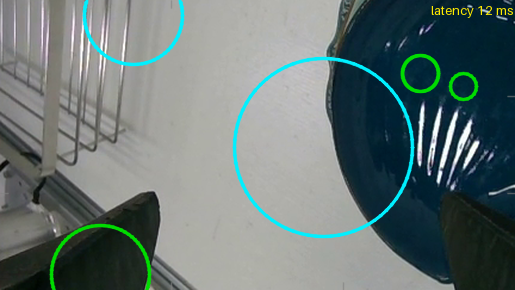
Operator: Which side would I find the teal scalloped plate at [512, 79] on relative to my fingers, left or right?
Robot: That's right.
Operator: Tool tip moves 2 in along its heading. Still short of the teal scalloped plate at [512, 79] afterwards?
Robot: Yes.
